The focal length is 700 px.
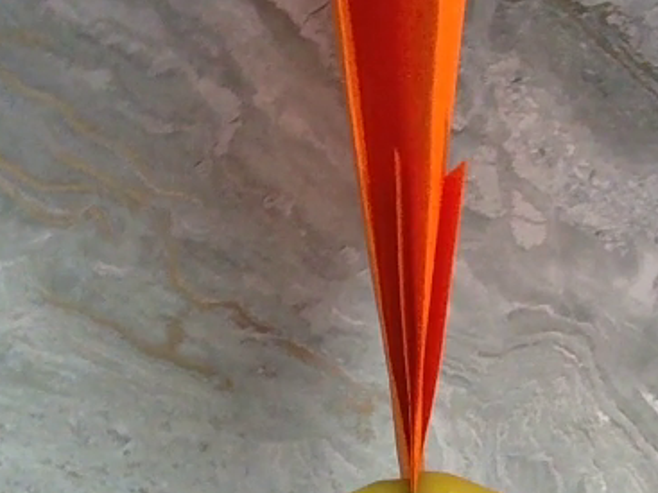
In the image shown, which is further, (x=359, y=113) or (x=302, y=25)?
(x=302, y=25)

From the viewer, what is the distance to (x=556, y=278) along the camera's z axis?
0.201m

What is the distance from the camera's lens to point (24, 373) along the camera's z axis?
163mm

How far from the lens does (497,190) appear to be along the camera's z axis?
198 mm

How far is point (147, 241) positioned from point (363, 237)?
54mm

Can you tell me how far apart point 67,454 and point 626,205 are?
0.555 ft

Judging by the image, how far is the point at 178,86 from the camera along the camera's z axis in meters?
0.176

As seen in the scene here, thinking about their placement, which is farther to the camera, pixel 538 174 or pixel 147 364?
pixel 538 174

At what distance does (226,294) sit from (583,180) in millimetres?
111

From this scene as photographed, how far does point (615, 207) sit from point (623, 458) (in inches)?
3.03

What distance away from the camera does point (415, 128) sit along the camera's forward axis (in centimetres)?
8.3

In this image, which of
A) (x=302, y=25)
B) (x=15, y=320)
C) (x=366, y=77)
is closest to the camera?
(x=366, y=77)

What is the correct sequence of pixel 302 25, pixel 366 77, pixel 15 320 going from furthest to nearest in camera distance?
pixel 302 25
pixel 15 320
pixel 366 77

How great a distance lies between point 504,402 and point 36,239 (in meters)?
0.127

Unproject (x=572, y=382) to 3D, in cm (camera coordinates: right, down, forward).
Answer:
(7.2, 4.0, 20.1)

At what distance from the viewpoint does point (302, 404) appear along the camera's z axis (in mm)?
179

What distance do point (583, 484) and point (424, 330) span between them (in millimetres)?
147

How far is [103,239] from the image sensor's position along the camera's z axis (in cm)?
16.9

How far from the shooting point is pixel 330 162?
0.606 ft

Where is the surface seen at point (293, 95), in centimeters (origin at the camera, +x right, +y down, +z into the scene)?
(-0.9, -3.9, 18.3)

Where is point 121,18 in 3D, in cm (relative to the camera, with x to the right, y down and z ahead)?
(-4.9, -5.4, 17.3)

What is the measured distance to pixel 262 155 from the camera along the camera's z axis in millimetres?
180
